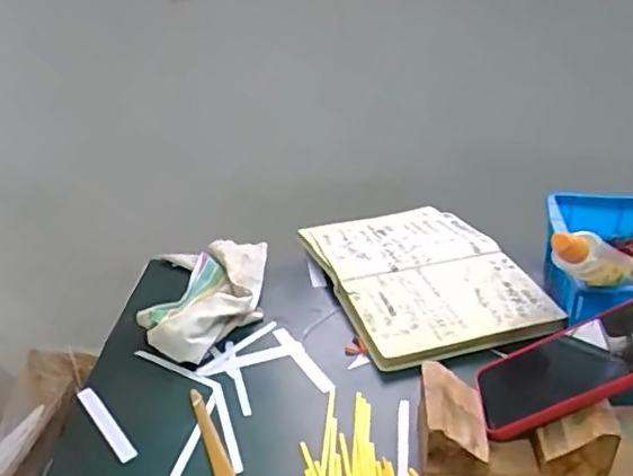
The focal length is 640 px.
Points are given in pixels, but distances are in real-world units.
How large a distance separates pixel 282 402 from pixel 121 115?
3.819ft

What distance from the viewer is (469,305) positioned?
68.3cm

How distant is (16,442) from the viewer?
1.01 metres

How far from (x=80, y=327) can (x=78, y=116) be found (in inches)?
19.76

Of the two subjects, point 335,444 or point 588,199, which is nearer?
point 335,444

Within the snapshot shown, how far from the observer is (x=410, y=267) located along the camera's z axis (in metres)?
0.75

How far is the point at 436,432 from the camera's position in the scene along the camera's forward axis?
0.48 metres

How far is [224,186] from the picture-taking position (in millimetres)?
1515

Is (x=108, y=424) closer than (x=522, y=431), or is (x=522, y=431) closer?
(x=522, y=431)

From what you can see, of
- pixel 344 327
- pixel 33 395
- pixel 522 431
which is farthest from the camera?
pixel 33 395

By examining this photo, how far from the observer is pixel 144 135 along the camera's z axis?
1566 millimetres

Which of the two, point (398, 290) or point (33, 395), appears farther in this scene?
point (33, 395)

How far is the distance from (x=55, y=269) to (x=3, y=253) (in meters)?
0.12

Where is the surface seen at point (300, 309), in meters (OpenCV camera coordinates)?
(-0.019, 0.083, 0.743)

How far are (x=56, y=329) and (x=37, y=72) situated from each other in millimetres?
607

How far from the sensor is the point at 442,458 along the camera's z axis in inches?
19.09

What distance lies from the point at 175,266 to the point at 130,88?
0.83m

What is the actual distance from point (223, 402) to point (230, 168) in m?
0.98

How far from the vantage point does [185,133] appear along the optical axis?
60.52 inches

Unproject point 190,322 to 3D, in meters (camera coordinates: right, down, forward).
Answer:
(-0.129, 0.086, 0.655)

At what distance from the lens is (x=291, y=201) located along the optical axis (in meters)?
1.43

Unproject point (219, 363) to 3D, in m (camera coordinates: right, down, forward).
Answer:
(-0.098, 0.127, 0.644)

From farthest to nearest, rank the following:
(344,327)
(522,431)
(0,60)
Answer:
(0,60), (344,327), (522,431)
